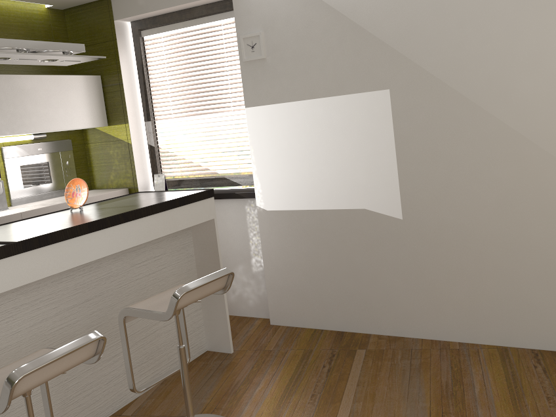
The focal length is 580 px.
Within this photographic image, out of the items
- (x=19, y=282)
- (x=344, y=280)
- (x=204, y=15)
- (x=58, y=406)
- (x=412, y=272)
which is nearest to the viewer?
(x=19, y=282)

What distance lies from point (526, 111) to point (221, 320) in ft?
7.67

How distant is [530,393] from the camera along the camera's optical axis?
119 inches

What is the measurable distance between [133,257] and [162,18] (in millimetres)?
2226

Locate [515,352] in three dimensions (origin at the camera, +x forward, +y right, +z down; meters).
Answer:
(3.50, 1.43, 0.87)

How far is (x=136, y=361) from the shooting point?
3.50 metres

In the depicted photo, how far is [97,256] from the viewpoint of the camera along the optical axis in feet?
9.80

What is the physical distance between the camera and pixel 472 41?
3343 mm

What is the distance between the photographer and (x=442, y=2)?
3383 mm

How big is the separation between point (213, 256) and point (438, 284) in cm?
149

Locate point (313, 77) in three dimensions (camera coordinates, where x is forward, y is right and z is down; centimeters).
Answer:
(388, 24, -88)

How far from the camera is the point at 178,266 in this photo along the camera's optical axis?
3.84m

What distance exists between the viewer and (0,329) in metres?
2.75

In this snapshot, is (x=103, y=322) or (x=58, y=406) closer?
(x=58, y=406)

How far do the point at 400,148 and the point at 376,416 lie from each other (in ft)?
5.33

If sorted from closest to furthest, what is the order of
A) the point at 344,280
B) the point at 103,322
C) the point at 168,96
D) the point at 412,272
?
the point at 103,322 < the point at 412,272 < the point at 344,280 < the point at 168,96

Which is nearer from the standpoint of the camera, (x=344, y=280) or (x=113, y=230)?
(x=113, y=230)

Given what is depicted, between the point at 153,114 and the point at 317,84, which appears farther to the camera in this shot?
the point at 153,114

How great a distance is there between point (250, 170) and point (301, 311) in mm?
1183

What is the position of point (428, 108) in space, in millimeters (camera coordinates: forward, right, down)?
(3544, 927, -616)

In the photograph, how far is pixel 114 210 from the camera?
3.31m

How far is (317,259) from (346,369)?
87cm

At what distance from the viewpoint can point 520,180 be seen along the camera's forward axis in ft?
11.0
